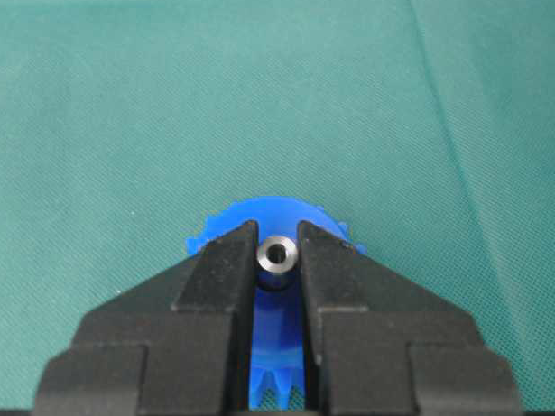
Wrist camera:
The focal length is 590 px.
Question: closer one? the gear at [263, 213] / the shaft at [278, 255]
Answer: shaft

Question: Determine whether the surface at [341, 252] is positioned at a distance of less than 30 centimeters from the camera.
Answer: yes

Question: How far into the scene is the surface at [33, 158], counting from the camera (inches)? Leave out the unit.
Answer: 9.3

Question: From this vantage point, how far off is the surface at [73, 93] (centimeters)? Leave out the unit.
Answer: 25.2

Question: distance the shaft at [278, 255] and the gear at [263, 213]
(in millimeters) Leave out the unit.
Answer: 31

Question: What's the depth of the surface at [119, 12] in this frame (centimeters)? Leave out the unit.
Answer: 27.4

